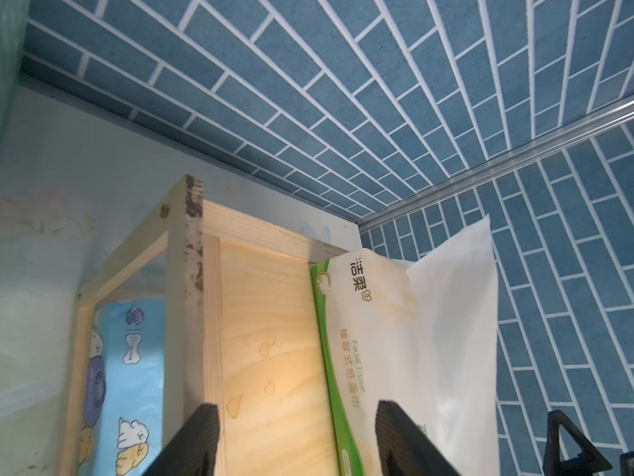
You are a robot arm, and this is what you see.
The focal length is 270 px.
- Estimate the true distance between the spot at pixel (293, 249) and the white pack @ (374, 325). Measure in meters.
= 0.071
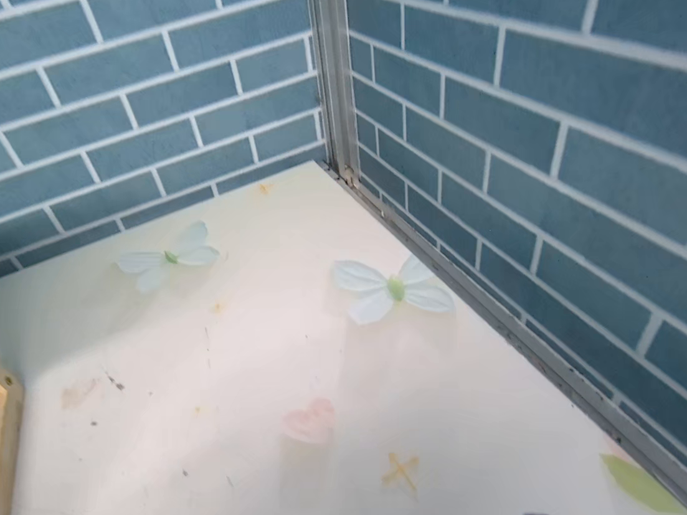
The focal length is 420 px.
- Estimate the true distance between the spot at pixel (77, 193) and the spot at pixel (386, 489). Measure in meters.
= 0.448
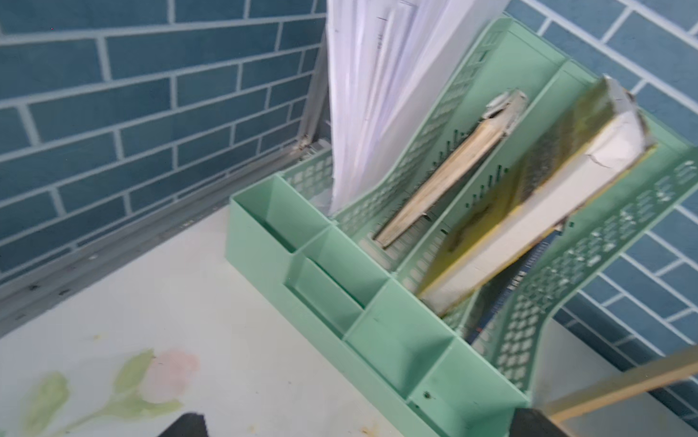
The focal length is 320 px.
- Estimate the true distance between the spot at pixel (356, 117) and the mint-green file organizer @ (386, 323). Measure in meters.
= 0.202
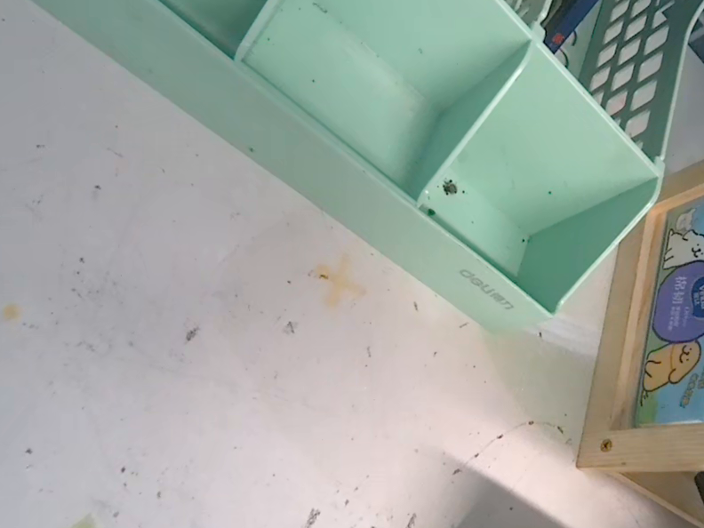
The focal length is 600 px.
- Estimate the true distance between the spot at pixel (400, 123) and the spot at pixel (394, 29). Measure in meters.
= 0.035
